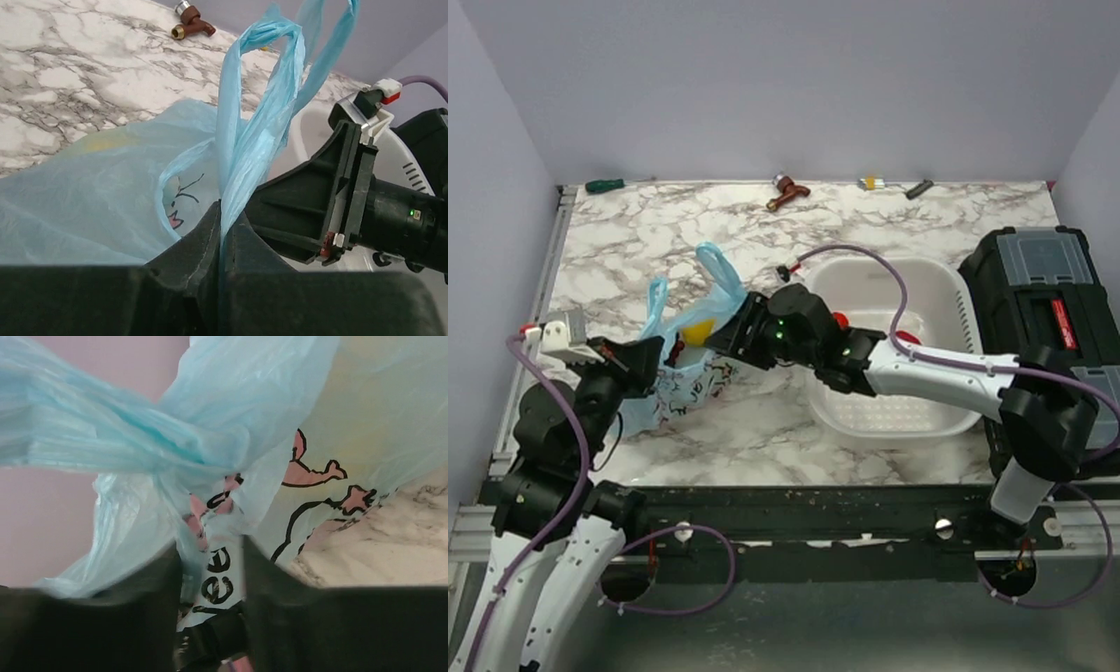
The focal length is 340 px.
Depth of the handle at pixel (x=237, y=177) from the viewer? 127 mm
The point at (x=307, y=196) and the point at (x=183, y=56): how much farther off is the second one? 397 mm
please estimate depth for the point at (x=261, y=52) 783 mm
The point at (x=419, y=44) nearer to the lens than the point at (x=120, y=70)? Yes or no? no
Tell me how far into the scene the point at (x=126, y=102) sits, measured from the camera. 510 mm
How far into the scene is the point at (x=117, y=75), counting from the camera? 528 mm
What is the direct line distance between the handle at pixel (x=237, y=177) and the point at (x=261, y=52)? 716 mm
